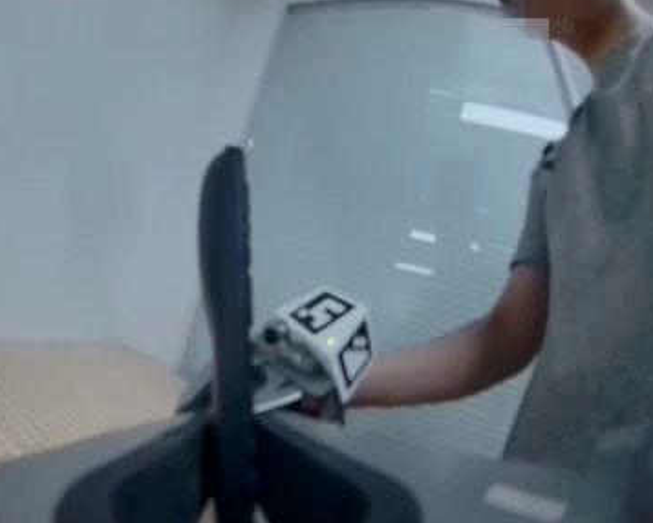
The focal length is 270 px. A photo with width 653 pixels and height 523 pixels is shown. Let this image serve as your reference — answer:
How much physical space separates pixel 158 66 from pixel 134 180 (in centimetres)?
44.4

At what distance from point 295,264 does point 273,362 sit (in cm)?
55.7

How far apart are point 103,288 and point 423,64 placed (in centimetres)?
133.1

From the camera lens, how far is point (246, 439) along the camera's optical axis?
0.081 meters

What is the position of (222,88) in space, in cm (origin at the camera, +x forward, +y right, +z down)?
(97.0, -37.4, -71.5)

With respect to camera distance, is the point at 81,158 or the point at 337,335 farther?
the point at 81,158

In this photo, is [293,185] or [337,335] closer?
[337,335]

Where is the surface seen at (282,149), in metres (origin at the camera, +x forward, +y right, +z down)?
(0.879, -0.129, -0.372)

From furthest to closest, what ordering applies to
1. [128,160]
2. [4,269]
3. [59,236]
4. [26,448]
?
1. [128,160]
2. [59,236]
3. [4,269]
4. [26,448]

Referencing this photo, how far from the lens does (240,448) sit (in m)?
0.080

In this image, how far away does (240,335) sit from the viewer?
0.086 meters

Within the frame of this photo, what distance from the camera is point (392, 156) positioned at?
2.726ft

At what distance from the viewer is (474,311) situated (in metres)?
0.713

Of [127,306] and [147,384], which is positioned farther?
[127,306]

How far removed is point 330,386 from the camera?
217 mm

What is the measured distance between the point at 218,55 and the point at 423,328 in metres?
1.341

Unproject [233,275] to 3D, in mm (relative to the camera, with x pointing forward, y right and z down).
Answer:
(88, -30, 4)

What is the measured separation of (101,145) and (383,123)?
0.872m

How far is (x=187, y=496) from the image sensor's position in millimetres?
61

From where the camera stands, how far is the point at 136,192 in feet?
2.533

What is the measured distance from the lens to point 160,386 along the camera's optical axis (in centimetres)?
59.5

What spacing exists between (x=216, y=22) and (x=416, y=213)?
1.210 meters

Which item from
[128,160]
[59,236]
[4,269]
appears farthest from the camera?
[128,160]
